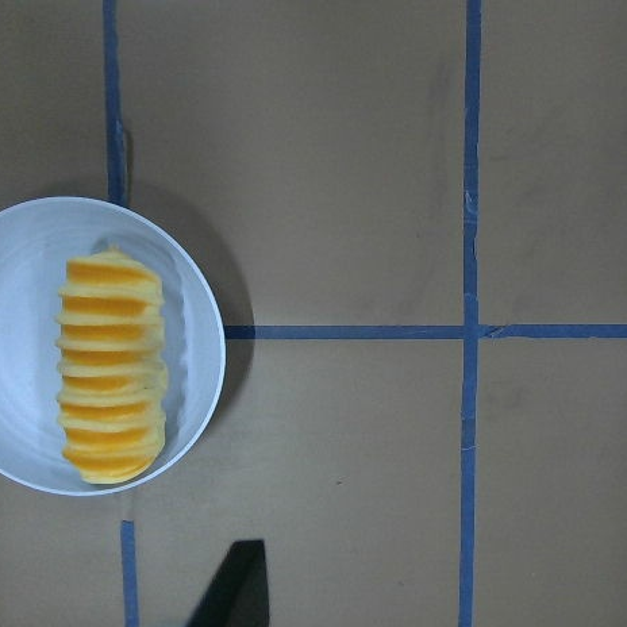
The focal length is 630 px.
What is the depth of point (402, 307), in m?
0.443
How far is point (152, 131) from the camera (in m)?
0.427
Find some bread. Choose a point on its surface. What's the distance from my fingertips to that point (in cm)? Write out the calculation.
Where the fingertips would meet: at (453, 550), depth: about 16.0 cm
Bread: at (111, 369), depth: about 39.8 cm
Ahead = object depth - fingertip depth = 39.8 - 16.0 = 23.8 cm
Right of the fingertips: about -19.9 cm
Down from the fingertips: about -2.9 cm
Distance = sqrt(ahead^2 + right^2 + down^2) = sqrt(23.8^2 + (-19.9)^2 + (-2.9)^2) = 31.2 cm
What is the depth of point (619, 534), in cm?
46.4
